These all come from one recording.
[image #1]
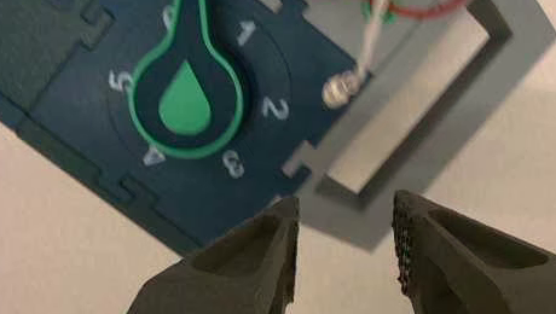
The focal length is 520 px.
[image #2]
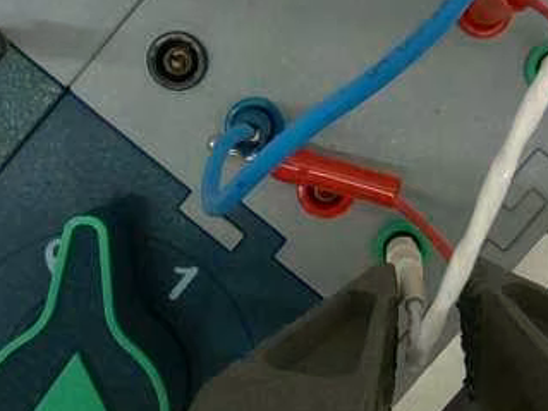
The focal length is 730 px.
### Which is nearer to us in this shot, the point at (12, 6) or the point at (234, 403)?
Of the point at (234, 403) and the point at (12, 6), the one nearer the lens is the point at (234, 403).

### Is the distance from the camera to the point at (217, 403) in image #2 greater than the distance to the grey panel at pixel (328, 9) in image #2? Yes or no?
no

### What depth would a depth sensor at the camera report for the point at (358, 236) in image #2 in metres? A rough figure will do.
Along the camera's viewing axis, the point at (358, 236) in image #2 is 0.18 m out.

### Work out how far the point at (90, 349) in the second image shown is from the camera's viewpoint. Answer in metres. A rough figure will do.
The camera sees the point at (90, 349) in the second image shown at a depth of 0.17 m.

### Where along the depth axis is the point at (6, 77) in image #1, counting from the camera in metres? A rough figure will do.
Along the camera's viewing axis, the point at (6, 77) in image #1 is 0.21 m out.

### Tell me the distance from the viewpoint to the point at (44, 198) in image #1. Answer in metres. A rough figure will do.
The distance between the lens and the point at (44, 198) in image #1 is 0.32 m.

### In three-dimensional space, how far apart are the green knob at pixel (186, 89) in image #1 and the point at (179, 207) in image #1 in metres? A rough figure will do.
Straight-line distance, the green knob at pixel (186, 89) in image #1 to the point at (179, 207) in image #1: 0.06 m.

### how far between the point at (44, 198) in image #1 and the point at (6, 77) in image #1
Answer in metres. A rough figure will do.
Measured in 3D, the distance from the point at (44, 198) in image #1 to the point at (6, 77) in image #1 is 0.12 m.

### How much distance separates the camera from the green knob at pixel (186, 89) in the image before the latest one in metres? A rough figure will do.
Along the camera's viewing axis, the green knob at pixel (186, 89) in the image before the latest one is 0.19 m out.

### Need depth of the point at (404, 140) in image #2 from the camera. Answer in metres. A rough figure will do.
The distance between the lens and the point at (404, 140) in image #2 is 0.17 m.

